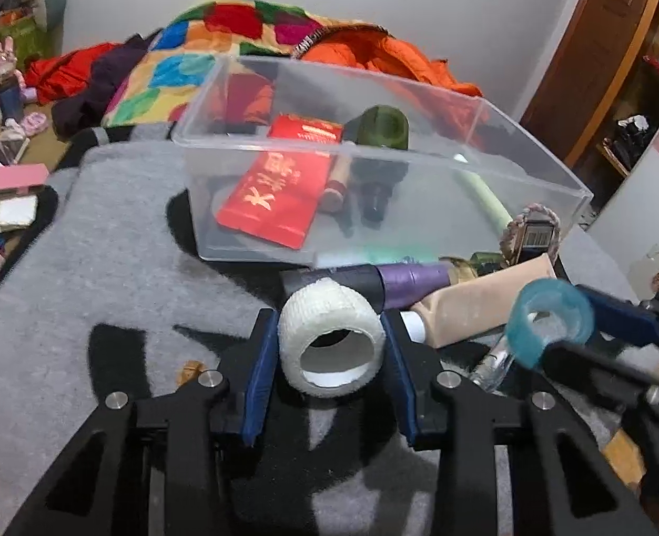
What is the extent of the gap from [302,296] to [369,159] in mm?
64

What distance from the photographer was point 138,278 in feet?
0.477

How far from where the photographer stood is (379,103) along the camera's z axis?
0.261 m

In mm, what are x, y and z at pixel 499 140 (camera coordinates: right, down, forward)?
(161, -116, 257)

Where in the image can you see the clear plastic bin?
(384, 149)

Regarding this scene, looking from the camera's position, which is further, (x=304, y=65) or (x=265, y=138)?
(x=304, y=65)

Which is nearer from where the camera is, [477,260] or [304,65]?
[477,260]

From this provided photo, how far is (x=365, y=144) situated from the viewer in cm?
22.6

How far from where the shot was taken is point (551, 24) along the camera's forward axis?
1.393 meters

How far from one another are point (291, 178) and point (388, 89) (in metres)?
0.180

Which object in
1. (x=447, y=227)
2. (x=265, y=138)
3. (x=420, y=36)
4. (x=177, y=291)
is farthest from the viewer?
(x=420, y=36)

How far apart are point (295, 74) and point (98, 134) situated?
7.23 inches

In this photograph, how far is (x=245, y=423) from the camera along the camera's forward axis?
0.071m

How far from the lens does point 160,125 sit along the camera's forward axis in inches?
10.03

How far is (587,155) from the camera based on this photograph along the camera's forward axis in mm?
1069

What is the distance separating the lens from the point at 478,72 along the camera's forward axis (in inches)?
68.62

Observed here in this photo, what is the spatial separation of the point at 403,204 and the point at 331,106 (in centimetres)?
15.2

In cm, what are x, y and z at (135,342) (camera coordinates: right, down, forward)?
(-8.6, 3.5, 12.3)
